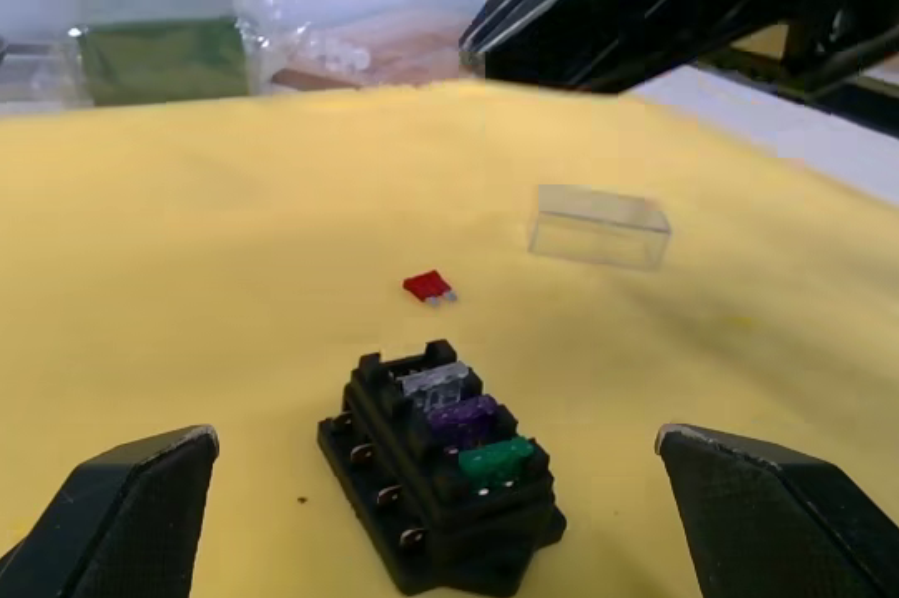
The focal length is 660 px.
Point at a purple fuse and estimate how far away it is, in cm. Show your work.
Position in the image: (462, 426)
Opposite edges: (435, 433), (494, 415)
Apparent size = sqrt((494 - 435)^2 + (433 - 415)^2) = 62 px
Actual size ≈ 1.7 cm
Distance = focal length * actual size / apparent size = 660 * 1.7 / 62 = 18.1 cm
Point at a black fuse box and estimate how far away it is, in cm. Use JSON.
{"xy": [451, 495], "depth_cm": 16.1}
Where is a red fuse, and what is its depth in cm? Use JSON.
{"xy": [429, 288], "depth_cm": 28.2}
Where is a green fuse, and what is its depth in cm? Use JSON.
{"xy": [496, 464], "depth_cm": 16.4}
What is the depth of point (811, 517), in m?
0.068
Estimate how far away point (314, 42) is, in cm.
56.0
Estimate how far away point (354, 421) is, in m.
0.202
